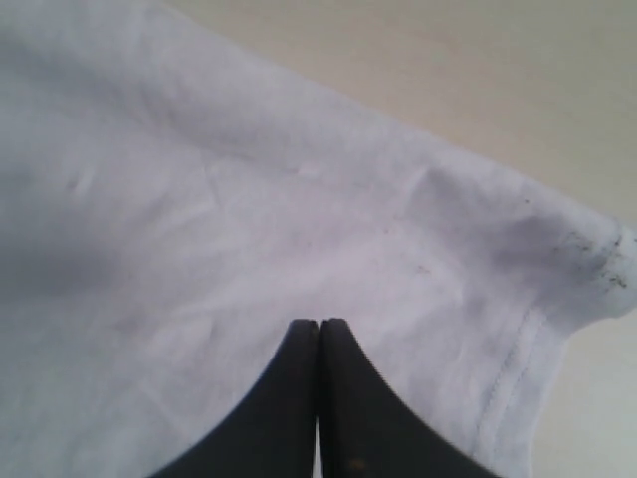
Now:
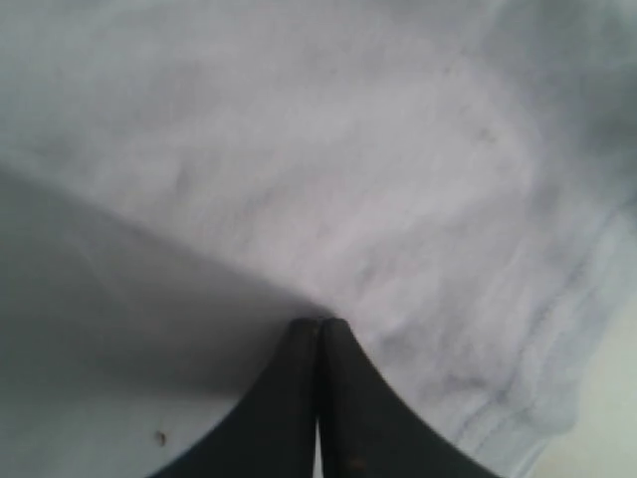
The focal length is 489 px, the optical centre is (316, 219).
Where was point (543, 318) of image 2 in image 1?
[491, 397]
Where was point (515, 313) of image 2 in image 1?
[468, 396]
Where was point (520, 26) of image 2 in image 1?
[432, 195]
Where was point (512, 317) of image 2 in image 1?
[466, 399]
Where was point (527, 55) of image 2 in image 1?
[440, 213]
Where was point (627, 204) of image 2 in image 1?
[535, 304]
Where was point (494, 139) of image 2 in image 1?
[428, 272]
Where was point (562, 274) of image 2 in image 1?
[498, 362]
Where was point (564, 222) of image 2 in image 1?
[491, 323]
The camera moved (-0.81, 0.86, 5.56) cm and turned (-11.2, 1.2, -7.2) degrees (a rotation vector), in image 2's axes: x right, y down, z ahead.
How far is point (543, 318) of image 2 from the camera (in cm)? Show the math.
In image 1: (491, 397)
Lens distortion: small
With the camera's turn undone = (491, 397) rotated by (11.2, -1.2, 7.2) degrees = (454, 312)
Shift in x = 454 - 543 = -89 px
Pixels from centre = 454 - 316 = 138 px
Depth = (focal length · move right - pixels from centre · move ahead) / shift = (489 · (-0.81) - 138 · 5.56) / (-89) = (-396.09 - 767.28) / (-89) = -1163.37 / (-89) = 13.1 cm
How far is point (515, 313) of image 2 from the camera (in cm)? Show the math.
In image 1: (468, 396)
Lens distortion: small
With the camera's turn undone = (468, 396) rotated by (11.2, -1.2, 7.2) degrees = (433, 309)
Shift in x = 433 - 515 = -82 px
Pixels from centre = 433 - 316 = 117 px
Depth = (focal length · move right - pixels from centre · move ahead) / shift = (489 · (-0.81) - 117 · 5.56) / (-82) = (-396.09 - 650.52) / (-82) = -1046.61 / (-82) = 12.8 cm
